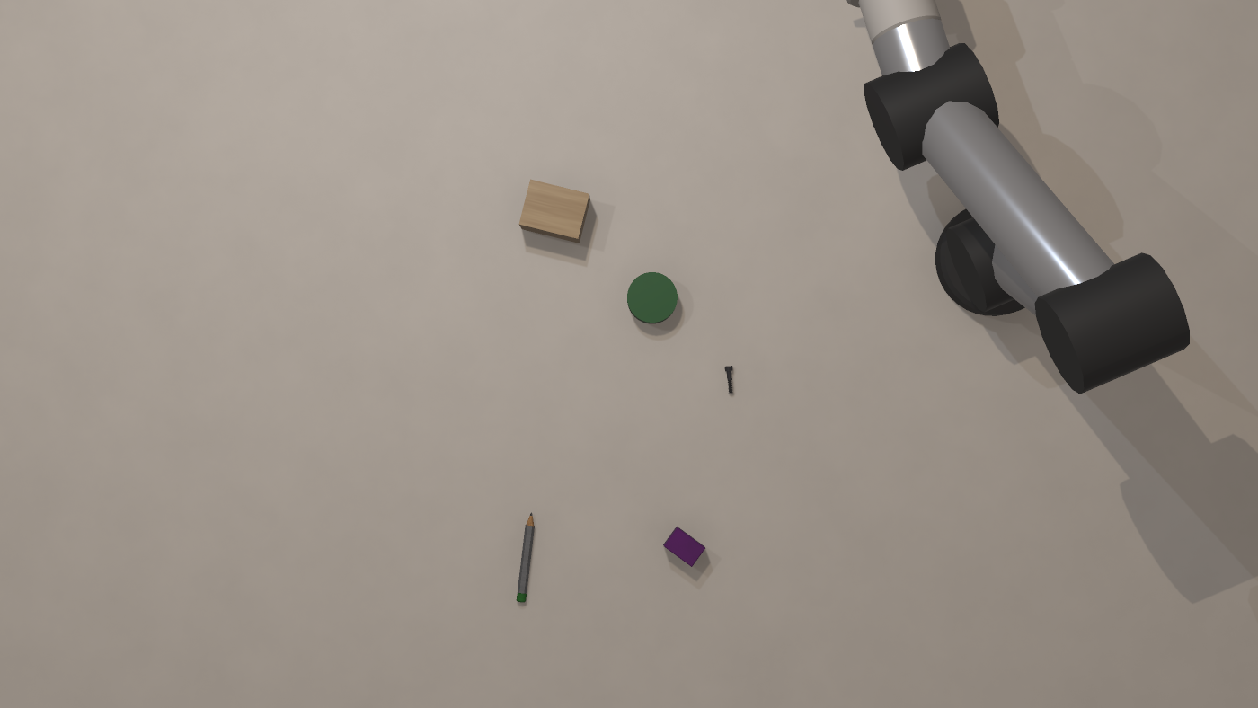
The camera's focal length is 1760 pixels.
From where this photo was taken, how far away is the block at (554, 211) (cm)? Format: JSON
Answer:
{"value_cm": 168}
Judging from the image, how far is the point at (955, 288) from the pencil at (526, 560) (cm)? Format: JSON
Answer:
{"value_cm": 49}
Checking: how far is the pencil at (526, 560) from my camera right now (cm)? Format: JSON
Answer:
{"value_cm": 170}
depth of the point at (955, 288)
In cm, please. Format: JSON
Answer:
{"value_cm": 168}
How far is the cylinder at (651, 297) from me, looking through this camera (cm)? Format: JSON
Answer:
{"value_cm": 169}
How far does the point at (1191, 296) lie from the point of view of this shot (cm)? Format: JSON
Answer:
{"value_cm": 172}
